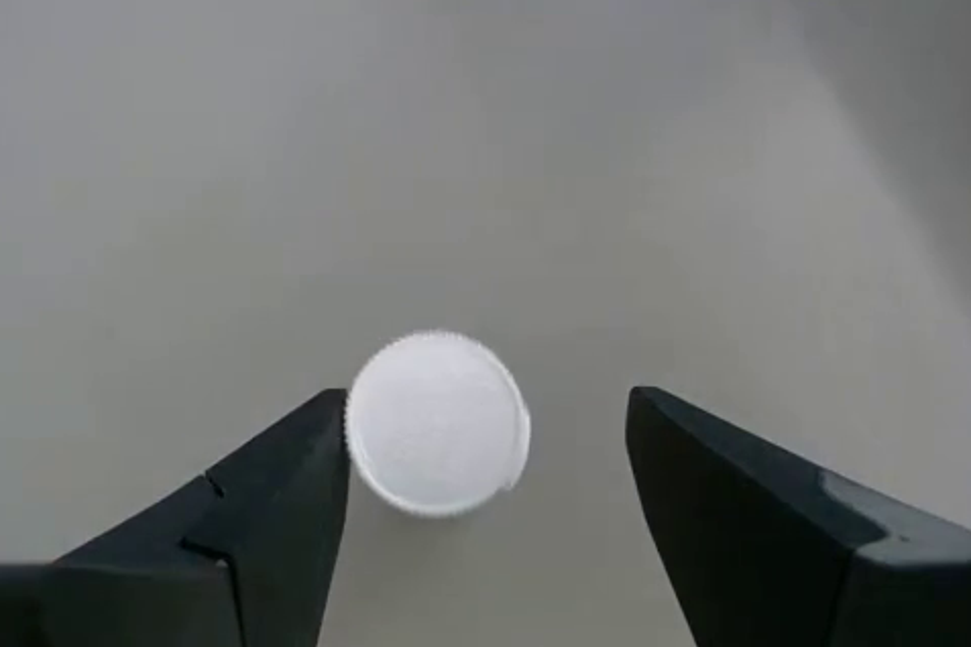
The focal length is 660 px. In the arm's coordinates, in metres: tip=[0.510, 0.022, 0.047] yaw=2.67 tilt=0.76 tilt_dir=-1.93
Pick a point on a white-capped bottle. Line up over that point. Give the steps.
White-capped bottle: at (436, 422)
Going straight down, the gripper lands at: (505, 427)
Gap right in the image ≈ -0.010 m
Gap up in the image ≈ -0.003 m
Image right, in the arm's axes = (cos(yaw), sin(yaw)) = (cos(2.67), sin(2.67)) = (-0.891, 0.454)
Image up, in the arm's axes = (-sin(yaw), cos(yaw)) = (-0.454, -0.891)
Move = gap right · image right + gap up · image up = -0.010 · (-0.891, 0.454) + (-0.003) · (-0.454, -0.891) = (0.010, -0.002) m
Goal = tip + move = (0.510, 0.022) + (0.010, -0.002) = (0.520, 0.020) m
Length of the move = √(0.010² + (-0.002)²) = 0.010 m
Lined up before moving (within 0.02 m)? 0.010 < 0.02, so yes
